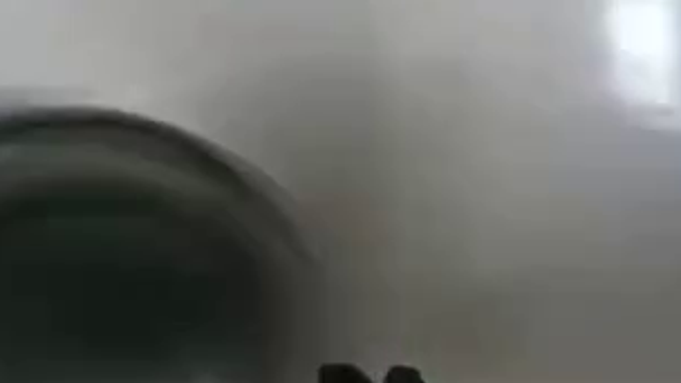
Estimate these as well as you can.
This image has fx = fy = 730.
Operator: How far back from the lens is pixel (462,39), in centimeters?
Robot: 9.5 cm.
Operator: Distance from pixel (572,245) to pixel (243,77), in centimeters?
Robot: 5.6 cm.
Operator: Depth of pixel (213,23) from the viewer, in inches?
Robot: 4.6 in.
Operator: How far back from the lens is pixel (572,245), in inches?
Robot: 3.6 in.
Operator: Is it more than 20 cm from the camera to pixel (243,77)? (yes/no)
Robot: No.
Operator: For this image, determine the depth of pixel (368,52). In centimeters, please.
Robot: 10.3 cm.
